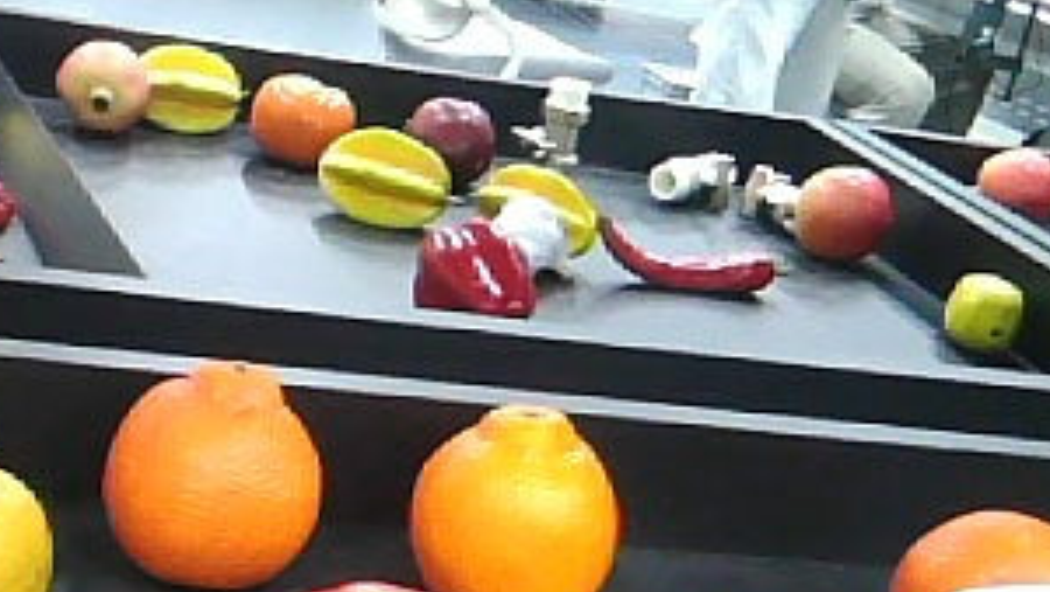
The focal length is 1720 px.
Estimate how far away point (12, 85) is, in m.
1.374
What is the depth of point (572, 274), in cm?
130.7
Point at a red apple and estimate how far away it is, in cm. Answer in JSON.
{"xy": [848, 211], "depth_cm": 144.2}
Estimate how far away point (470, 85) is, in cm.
159.5
